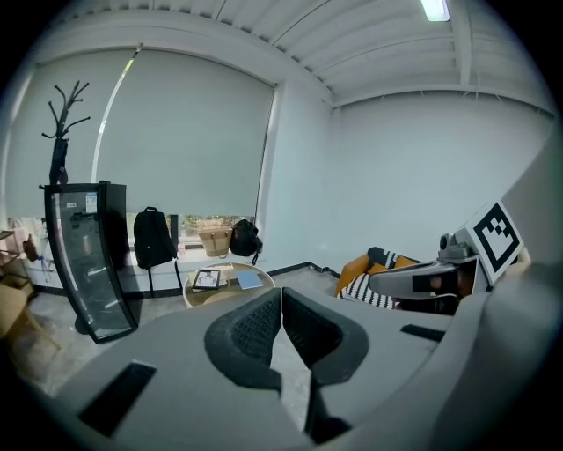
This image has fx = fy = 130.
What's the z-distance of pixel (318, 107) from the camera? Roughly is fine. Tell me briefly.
Approximately 1.7 m.
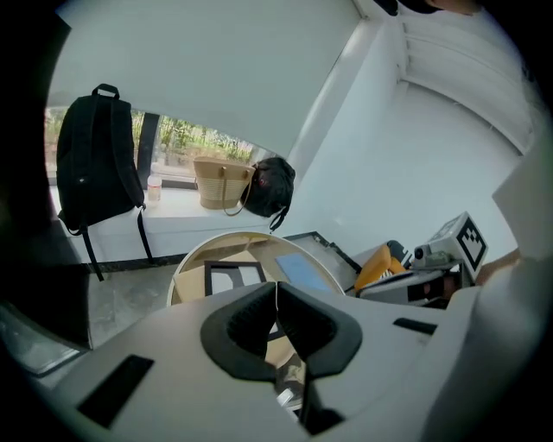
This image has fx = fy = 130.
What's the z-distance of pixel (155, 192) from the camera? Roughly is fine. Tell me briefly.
Approximately 0.5 m.
